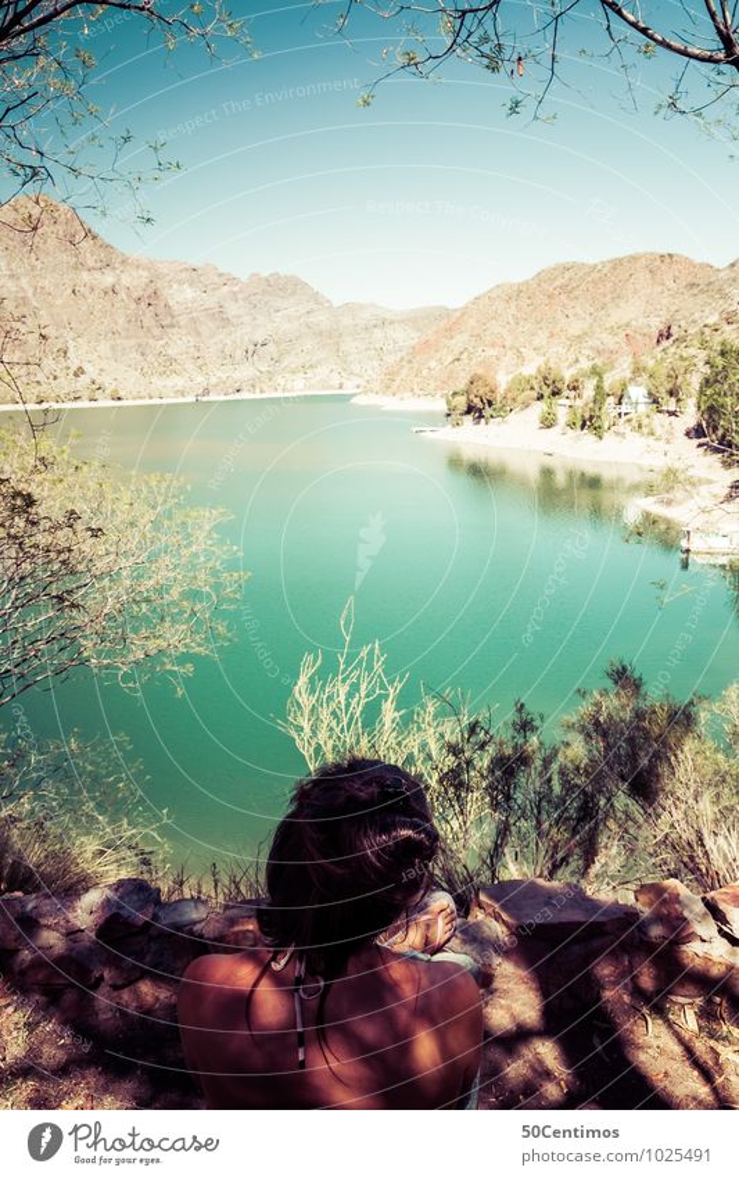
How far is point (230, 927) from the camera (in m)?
2.908
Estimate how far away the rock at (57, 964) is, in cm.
279.3
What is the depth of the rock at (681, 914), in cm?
287.3
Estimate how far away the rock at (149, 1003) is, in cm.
279.7
